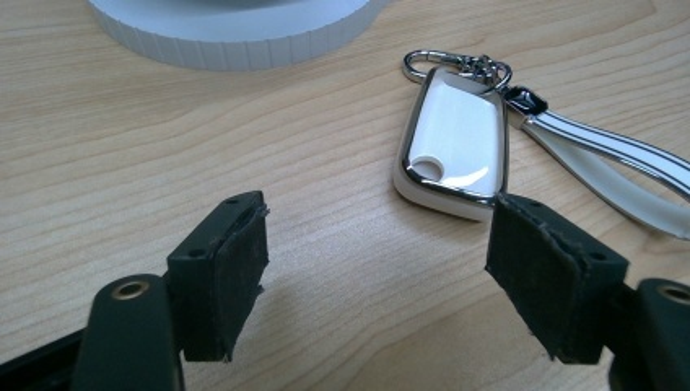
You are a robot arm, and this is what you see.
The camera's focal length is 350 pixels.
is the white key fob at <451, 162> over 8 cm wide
no

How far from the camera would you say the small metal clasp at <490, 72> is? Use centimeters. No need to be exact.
17 cm

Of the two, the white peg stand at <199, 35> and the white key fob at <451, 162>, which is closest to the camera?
the white key fob

